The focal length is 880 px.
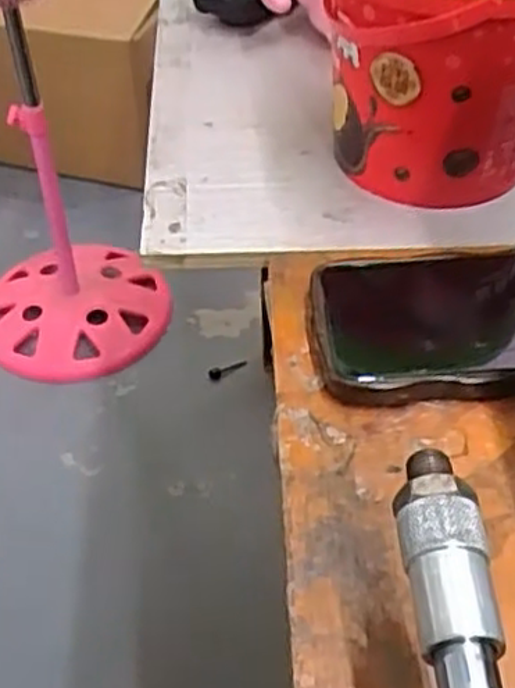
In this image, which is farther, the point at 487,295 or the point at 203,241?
the point at 487,295

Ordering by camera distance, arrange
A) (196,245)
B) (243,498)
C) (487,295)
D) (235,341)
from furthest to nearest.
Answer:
(235,341)
(243,498)
(487,295)
(196,245)

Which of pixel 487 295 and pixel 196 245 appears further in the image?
pixel 487 295

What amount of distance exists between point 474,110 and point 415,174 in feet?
0.150

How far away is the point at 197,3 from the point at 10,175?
1.199 metres

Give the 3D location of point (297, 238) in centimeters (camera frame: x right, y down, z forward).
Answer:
(2.0, -5.4, 44.8)

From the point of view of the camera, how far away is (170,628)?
1192 mm

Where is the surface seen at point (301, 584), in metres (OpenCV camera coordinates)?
(0.016, 0.085, 0.314)

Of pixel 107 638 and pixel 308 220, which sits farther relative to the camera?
pixel 107 638

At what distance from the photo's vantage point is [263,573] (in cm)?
117.0

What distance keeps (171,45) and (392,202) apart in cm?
21.3

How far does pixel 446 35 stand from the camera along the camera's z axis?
383 mm

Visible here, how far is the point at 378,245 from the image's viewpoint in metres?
0.446

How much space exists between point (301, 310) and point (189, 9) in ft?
1.016

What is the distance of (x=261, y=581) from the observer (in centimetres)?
116.9

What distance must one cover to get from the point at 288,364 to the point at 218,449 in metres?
0.826

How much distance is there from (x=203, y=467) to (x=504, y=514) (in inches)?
34.58

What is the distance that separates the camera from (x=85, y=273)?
4.757ft

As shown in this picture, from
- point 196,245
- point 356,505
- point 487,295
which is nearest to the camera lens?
point 356,505

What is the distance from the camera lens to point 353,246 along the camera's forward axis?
1.462 ft

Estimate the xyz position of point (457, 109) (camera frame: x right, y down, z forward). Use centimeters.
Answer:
(9.3, -11.0, 41.3)

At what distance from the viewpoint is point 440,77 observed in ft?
1.334

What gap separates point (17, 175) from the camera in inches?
66.54
